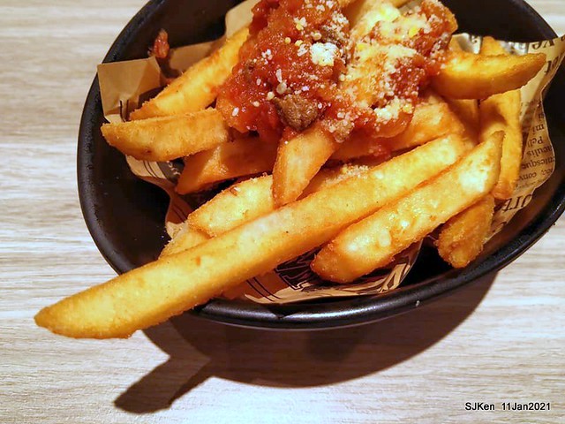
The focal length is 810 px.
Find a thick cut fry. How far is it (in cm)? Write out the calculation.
Position in the image: (240, 250)
Endpoints: (53, 331), (463, 151)
Apparent span = √((463 - 53)² + (331 - 151)²) = 448 px
Actual span ≈ 11.5 cm
Depth = focal length × actual span / apparent span = 810 × 11.5 / 448 = 20.8 cm
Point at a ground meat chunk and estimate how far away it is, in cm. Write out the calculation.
Position in the image: (296, 111)
Endpoints: (273, 101), (315, 118)
Apparent span = √((315 - 273)² + (118 - 101)²) = 45 px
Actual span ≈ 1.3 cm
Depth = focal length × actual span / apparent span = 810 × 1.3 / 45 = 23.4 cm
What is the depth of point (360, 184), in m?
0.23
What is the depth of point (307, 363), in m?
0.26
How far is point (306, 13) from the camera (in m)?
0.24
